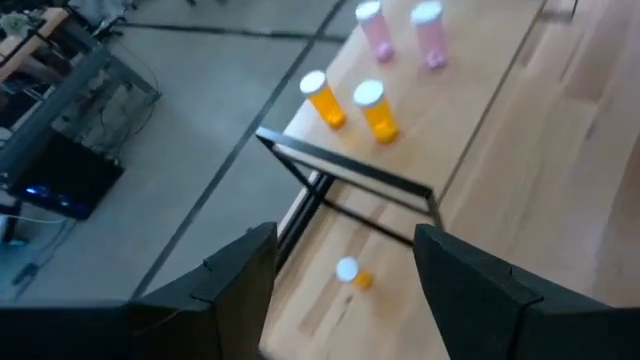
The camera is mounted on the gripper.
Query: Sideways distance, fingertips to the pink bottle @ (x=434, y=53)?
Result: right 3.9 inches
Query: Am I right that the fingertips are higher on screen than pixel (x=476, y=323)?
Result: yes
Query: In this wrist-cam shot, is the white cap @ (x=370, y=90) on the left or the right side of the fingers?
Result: right
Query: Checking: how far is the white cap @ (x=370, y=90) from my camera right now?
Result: about 10.9 inches
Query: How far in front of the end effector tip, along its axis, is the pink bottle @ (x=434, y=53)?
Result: about 9.7 inches
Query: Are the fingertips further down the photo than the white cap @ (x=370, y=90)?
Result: yes
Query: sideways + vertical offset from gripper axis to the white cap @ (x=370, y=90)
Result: right 1.2 inches; up 1.4 inches
